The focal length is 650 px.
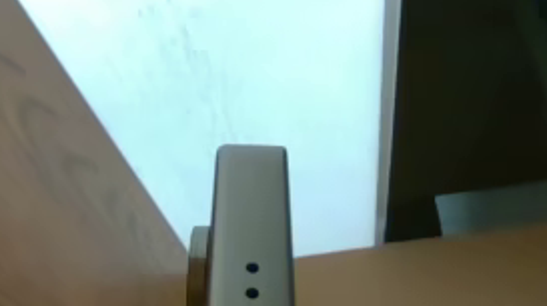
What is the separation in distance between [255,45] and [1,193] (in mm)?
318

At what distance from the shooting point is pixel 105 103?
80.3 cm

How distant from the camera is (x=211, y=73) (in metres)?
0.764

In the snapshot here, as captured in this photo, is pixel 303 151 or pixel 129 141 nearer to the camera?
pixel 129 141

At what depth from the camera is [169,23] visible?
68.2 centimetres

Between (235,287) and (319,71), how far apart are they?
697 mm

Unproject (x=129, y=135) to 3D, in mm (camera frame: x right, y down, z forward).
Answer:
(-195, -24, 876)

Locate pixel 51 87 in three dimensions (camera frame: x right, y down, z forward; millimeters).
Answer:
(-235, -70, 682)

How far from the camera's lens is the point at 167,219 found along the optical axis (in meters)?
1.132

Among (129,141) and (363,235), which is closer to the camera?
(129,141)

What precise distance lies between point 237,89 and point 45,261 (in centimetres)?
31.3

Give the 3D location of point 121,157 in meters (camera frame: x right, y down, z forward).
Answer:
(-0.213, 0.006, 0.907)

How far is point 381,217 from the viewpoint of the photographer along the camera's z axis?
1188 mm

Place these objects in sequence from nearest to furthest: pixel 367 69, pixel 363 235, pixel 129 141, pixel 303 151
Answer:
pixel 367 69 → pixel 129 141 → pixel 303 151 → pixel 363 235

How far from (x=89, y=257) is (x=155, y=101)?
208 mm

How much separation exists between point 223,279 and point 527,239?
1290 millimetres

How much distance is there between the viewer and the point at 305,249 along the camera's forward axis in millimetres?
1313

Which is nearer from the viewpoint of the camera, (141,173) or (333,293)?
(141,173)

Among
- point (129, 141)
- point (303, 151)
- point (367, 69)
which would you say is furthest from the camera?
point (303, 151)

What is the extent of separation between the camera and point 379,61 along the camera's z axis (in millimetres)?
768

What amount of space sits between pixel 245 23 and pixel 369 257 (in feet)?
2.423

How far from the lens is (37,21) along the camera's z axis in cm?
66.0

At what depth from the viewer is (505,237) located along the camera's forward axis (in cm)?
128.1
